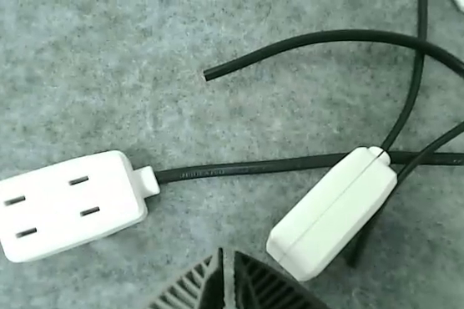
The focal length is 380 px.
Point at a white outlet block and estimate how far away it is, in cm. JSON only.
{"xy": [67, 205], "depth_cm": 13.6}
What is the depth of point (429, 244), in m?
0.155
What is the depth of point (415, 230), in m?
0.155
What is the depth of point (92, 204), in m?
0.137
